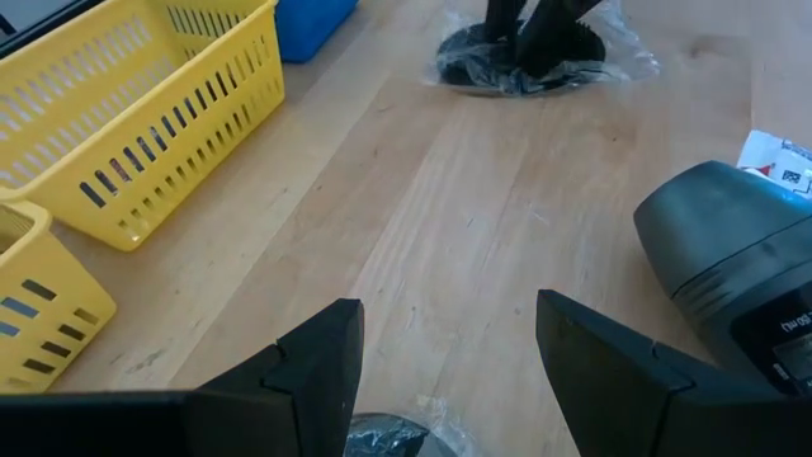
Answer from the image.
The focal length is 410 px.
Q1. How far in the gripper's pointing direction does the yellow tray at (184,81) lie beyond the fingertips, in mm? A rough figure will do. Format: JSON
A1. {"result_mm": 89}

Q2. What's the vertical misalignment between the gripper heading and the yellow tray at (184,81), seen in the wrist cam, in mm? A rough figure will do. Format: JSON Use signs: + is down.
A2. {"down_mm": -57}

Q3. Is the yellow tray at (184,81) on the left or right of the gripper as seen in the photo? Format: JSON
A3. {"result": "left"}

